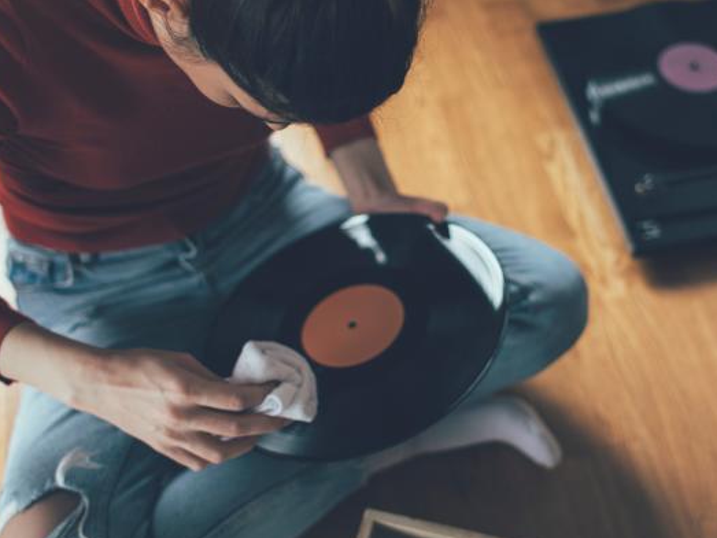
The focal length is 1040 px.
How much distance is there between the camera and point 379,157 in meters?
1.14

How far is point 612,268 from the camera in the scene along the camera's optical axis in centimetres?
139

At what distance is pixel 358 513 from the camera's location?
1206 mm

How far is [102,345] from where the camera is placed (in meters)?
1.03

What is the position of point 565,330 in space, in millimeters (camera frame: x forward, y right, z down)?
(1129, 226, 66)

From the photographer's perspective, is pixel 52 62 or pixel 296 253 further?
pixel 296 253

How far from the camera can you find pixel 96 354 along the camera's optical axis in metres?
0.90

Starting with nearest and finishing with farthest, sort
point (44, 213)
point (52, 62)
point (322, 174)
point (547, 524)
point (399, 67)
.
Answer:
point (399, 67) → point (52, 62) → point (44, 213) → point (547, 524) → point (322, 174)

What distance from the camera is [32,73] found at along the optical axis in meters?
0.82

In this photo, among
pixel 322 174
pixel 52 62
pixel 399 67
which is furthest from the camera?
pixel 322 174

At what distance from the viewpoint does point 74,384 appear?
90cm

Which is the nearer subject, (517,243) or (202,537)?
(202,537)

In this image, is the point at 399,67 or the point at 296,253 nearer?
the point at 399,67

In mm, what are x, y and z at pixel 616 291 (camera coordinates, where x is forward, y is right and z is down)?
(1371, 342, 30)

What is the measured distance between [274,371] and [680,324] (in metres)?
0.67

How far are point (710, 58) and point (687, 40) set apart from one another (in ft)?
0.18

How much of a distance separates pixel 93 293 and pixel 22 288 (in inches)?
2.9

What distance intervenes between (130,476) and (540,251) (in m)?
0.50

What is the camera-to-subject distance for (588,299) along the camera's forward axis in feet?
4.16

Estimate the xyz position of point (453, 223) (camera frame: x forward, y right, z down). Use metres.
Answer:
(1.09, 0.10, -0.05)

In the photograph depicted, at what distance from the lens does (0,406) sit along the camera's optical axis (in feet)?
4.34

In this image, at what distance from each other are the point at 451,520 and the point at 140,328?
0.43 metres

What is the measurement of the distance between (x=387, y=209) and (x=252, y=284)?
6.6 inches
